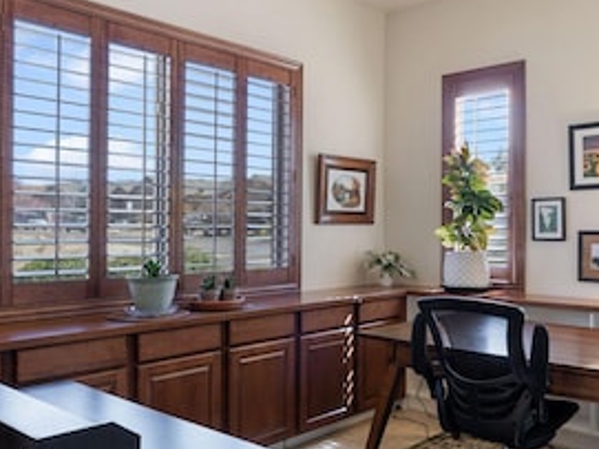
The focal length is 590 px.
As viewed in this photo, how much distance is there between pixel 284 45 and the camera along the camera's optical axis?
14.2ft

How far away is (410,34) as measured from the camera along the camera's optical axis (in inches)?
189

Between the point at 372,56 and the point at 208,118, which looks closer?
the point at 208,118

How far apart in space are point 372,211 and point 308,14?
158cm

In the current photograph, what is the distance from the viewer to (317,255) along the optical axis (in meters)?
4.52

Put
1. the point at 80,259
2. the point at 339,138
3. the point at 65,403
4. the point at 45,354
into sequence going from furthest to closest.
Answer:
the point at 339,138 → the point at 80,259 → the point at 45,354 → the point at 65,403

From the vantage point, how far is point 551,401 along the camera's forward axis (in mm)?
2546

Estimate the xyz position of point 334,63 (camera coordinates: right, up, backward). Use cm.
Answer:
(31, 124, -463)

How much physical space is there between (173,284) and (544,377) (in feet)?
6.62

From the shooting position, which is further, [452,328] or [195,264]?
[195,264]

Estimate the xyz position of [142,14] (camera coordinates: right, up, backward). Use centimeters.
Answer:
(-85, 120, -365)

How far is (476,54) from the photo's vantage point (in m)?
4.30

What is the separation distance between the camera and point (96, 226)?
3.46 m

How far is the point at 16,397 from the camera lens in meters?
1.65

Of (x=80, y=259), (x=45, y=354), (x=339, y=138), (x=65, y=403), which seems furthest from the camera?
(x=339, y=138)

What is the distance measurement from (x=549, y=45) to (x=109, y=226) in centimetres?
301

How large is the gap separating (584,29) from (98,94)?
2.99m

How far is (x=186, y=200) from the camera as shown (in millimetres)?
3814

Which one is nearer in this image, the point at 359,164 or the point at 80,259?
the point at 80,259

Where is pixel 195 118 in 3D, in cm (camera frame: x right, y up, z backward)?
(-59, 65, -386)

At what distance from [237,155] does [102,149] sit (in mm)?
885

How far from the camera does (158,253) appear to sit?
12.2 feet

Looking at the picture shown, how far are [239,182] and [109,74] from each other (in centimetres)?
101
